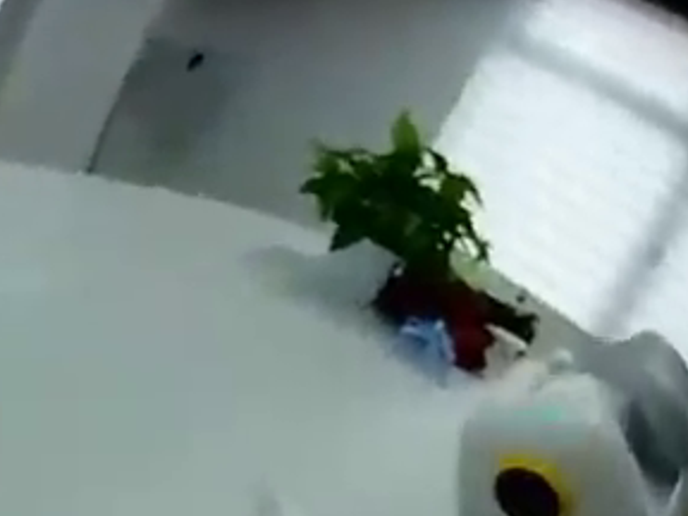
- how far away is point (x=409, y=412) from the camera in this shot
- Around 598 millimeters.
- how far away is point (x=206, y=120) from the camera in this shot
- Around 2860 millimeters.
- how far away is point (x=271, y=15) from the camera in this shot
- Around 2785 millimeters.
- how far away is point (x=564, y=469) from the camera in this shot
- Around 121 millimeters.
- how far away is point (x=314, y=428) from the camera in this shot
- Around 442 millimeters.
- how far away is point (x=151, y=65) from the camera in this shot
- Around 3017 millimeters.
